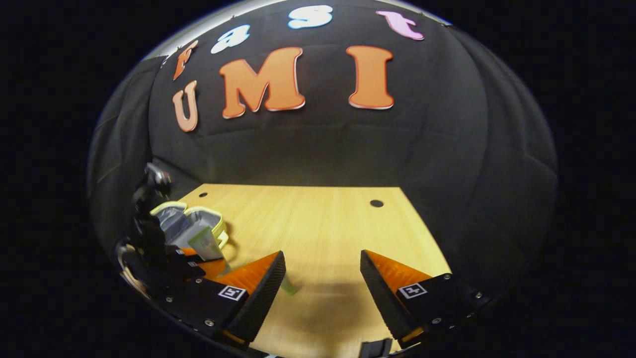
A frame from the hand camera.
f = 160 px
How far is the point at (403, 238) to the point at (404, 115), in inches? 18.9 inches
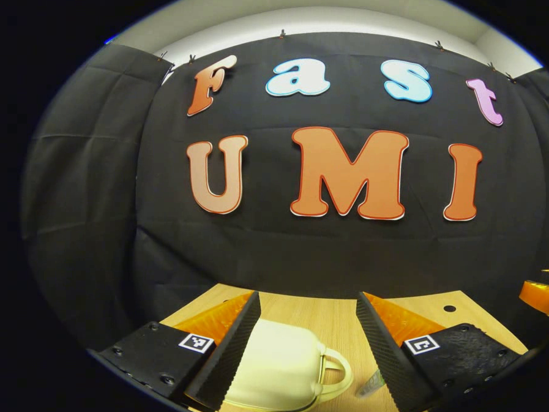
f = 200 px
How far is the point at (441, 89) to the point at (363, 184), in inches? 20.8 inches
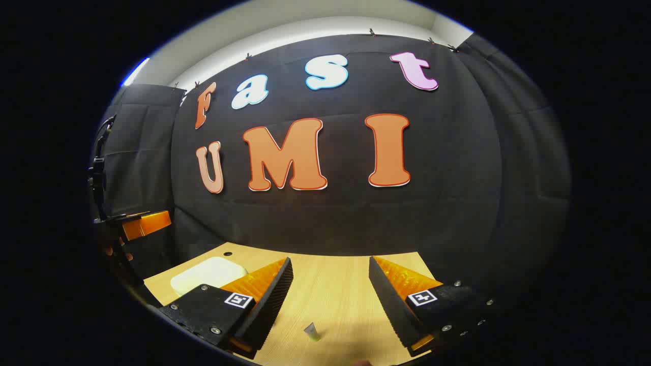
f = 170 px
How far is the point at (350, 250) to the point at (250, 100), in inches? 35.8 inches
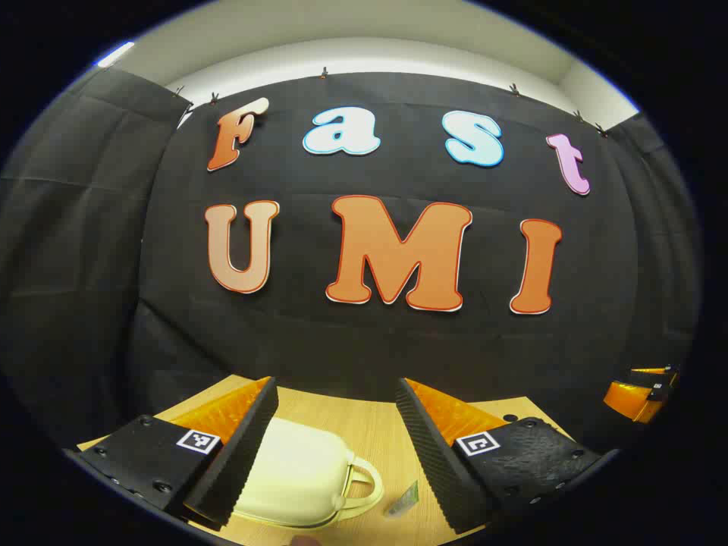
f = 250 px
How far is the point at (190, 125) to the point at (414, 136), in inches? 40.1 inches
